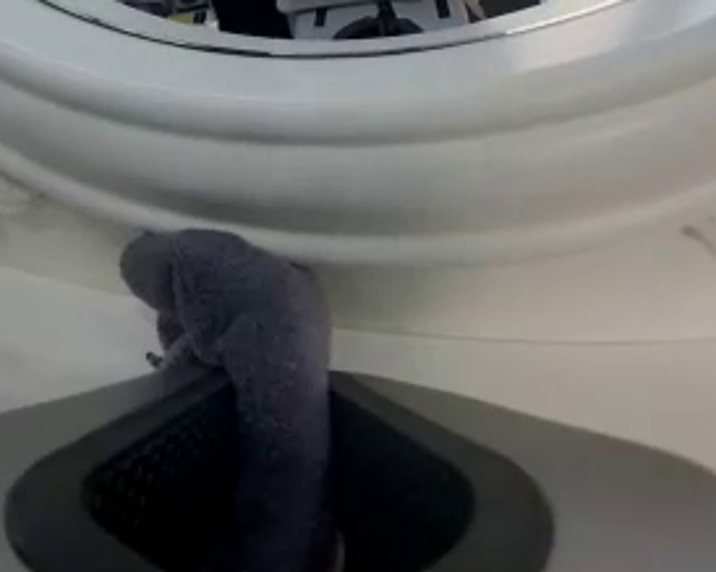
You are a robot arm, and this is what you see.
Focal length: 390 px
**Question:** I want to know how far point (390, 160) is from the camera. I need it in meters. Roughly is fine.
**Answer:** Approximately 0.08 m.

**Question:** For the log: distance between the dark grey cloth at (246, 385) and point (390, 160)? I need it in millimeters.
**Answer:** Roughly 62 mm.

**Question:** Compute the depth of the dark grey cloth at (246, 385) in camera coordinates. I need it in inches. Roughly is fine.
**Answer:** The depth is 4 in.

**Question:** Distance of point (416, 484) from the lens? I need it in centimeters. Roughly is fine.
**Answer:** Maybe 8 cm.

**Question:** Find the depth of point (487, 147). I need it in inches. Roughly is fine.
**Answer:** Roughly 3 in from the viewpoint.

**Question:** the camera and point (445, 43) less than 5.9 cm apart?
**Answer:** no

